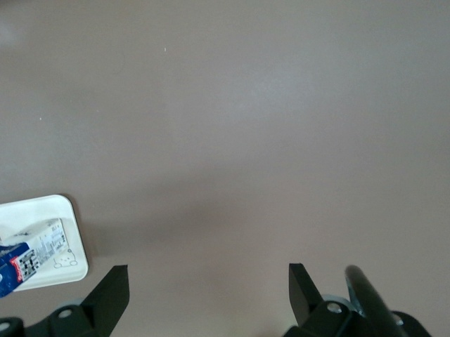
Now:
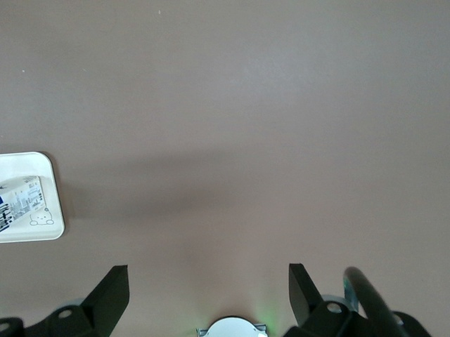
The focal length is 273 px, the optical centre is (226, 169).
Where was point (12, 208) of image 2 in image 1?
[38, 253]
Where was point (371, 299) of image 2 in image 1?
on the gripper
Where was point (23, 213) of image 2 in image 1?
[48, 257]
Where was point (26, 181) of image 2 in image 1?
[49, 224]
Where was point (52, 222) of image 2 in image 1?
[76, 263]
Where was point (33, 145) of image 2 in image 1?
[53, 188]
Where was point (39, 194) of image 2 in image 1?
[61, 236]
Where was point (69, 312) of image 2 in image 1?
on the gripper
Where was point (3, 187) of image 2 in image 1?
[27, 233]
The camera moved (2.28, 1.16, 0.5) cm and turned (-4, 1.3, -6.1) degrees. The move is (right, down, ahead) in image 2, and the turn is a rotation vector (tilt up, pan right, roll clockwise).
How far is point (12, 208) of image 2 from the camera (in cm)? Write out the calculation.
In image 1: (38, 253)
Lens distortion: small
Without the rotation = (38, 253) rotated by (4, -1.3, 6.1) degrees = (25, 213)
Parallax in x = 25 - 12 = 13 px
Pixels from centre = 25 - 226 = -201 px
Depth = (focal length × move right - pixels from centre × move ahead) / parallax = (273 × 2.28 - (-201) × 0.5) / 13 = (622.44 - (-100.5)) / 13 = 722.94 / 13 = 55.6 cm
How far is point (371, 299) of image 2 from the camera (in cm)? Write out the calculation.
In image 1: it moves with the camera, so can't triangulate
Depth by eye ≈ 10.7 cm
